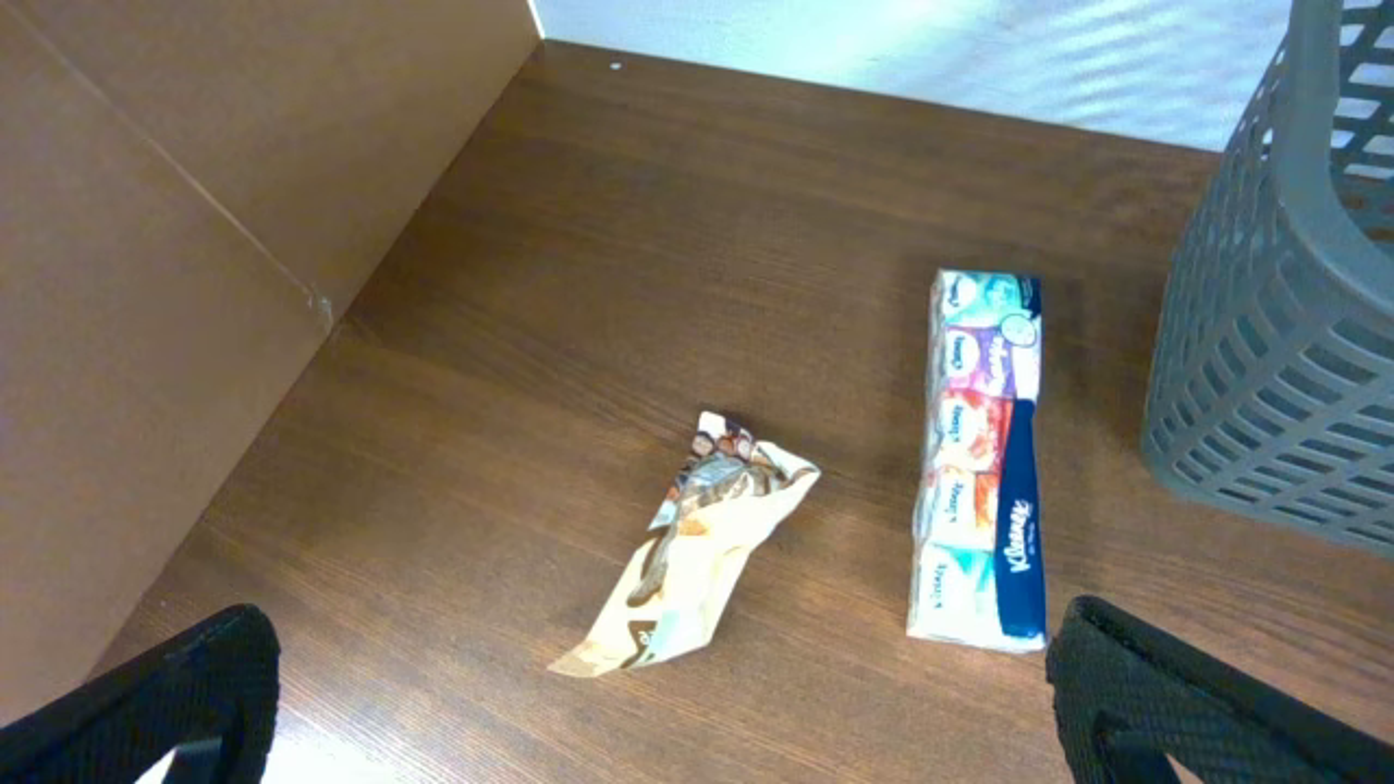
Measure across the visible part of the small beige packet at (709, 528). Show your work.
Actual size ~ 17.5 cm
Edges: (627, 667), (761, 443)
Size in the image = sqrt((761 - 627)**2 + (667 - 443)**2) = 261 px
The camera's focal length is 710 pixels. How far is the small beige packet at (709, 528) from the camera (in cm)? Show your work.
Distance from the camera = focal length * actual size / size in the image = 710 * 17.5 / 261 = 47.6 cm
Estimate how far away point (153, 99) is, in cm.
46.3
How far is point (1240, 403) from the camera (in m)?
0.359
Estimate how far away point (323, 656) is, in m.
0.523
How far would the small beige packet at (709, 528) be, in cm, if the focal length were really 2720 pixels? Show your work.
Distance from the camera = focal length * actual size / size in the image = 2720 * 17.5 / 261 = 182.4 cm
